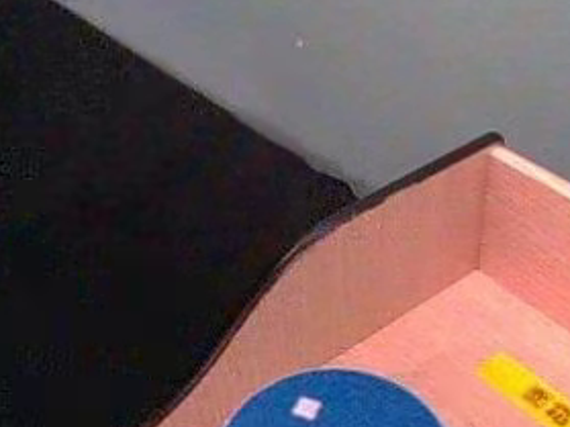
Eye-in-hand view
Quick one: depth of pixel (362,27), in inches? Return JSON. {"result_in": 16.4}
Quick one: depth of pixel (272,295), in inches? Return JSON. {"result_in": 9.3}
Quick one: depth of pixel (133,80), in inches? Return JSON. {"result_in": 24.1}
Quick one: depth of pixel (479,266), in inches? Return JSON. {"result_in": 11.7}
